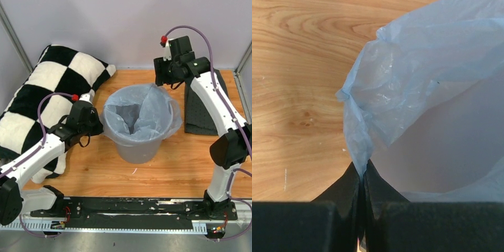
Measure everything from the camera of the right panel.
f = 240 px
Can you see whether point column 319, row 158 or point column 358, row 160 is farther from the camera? point column 319, row 158
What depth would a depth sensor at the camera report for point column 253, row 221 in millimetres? 32 mm
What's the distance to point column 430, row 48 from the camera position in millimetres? 222 mm
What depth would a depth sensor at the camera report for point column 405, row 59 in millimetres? 211 mm
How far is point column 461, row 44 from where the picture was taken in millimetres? 233 mm
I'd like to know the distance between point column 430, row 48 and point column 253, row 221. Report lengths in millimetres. 217 mm
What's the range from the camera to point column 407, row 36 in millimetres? 211 mm
